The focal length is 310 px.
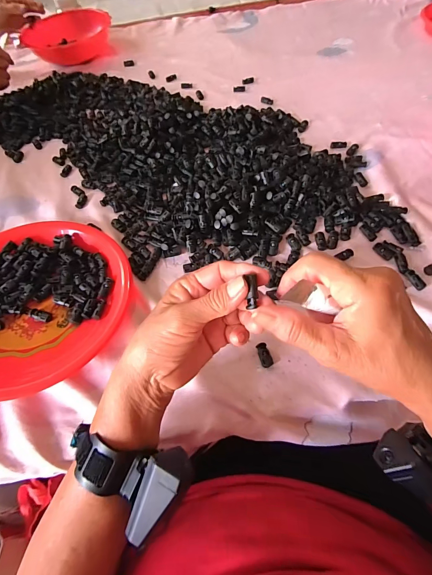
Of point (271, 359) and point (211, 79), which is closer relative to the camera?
point (271, 359)

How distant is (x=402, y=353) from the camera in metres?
0.22

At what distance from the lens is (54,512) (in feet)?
0.83

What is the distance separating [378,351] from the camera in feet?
0.71

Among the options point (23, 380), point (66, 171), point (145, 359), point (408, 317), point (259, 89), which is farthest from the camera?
point (259, 89)

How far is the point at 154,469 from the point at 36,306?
0.27 meters

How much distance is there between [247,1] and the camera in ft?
3.02

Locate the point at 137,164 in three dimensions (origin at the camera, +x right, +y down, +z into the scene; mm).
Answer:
(-140, -221, 529)

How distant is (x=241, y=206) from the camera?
1.502 ft

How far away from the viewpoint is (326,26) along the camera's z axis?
0.80m

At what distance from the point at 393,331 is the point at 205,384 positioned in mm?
204

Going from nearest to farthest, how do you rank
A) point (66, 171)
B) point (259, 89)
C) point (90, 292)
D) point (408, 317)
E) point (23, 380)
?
point (408, 317), point (23, 380), point (90, 292), point (66, 171), point (259, 89)

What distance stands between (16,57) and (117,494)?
1.05 metres

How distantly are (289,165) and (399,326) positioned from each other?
0.36 m

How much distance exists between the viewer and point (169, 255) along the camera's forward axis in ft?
1.47

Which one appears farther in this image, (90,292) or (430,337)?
(90,292)

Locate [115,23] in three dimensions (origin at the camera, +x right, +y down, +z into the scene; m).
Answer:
(-0.304, -0.801, 0.867)

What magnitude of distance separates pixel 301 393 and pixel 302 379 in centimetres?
1.5

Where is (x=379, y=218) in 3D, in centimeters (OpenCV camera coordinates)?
(23.6, -10.3, 46.4)

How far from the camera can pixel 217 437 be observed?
34.0 centimetres

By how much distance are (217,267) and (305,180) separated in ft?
0.93

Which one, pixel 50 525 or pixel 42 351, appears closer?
pixel 50 525

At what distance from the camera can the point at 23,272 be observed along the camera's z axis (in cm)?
40.7
